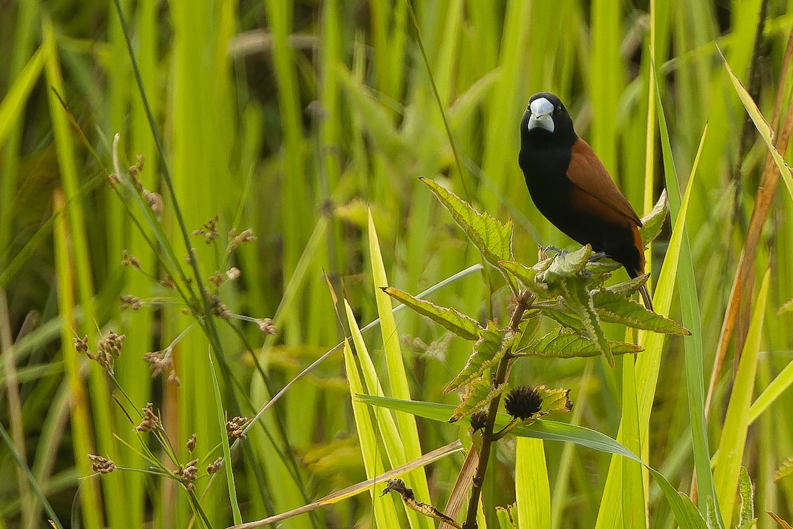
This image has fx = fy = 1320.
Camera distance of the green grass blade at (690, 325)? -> 609 mm
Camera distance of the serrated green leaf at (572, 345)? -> 527 mm
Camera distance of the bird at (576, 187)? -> 644 mm
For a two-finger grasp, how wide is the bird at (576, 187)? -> 39 mm
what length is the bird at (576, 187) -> 116 mm
